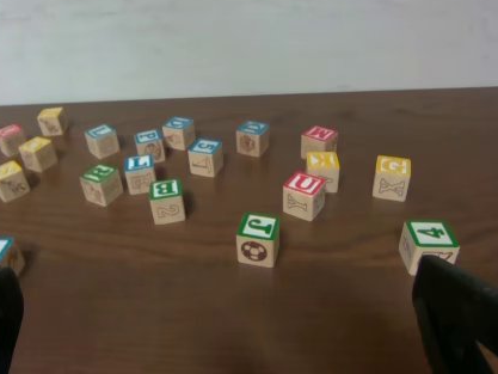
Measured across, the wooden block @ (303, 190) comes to 4 centimeters.
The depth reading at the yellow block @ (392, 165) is 37 centimeters.
